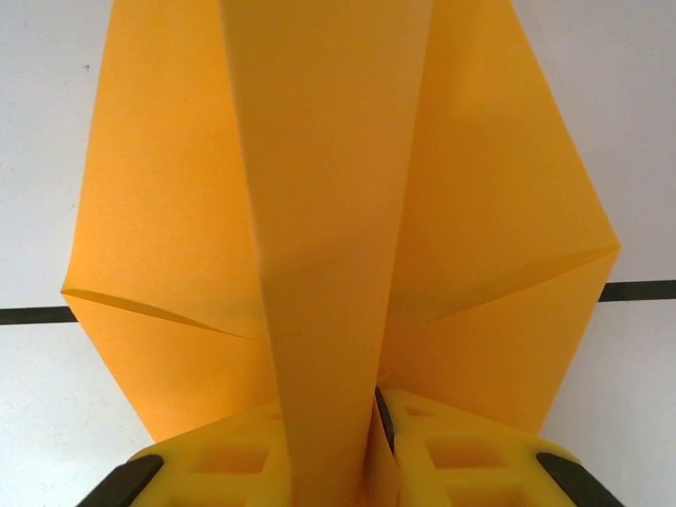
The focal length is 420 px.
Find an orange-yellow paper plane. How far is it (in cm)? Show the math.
Location: (236, 221)
Endpoints: (73, 252), (616, 252)
Apparent size = 616 - 73 = 543 px
Real size ~ 11.8 cm
Distance = focal length * real size / apparent size = 420 * 11.8 / 543 = 9.1 cm
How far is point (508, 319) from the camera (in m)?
0.087
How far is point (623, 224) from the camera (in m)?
0.087
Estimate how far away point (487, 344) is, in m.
0.088
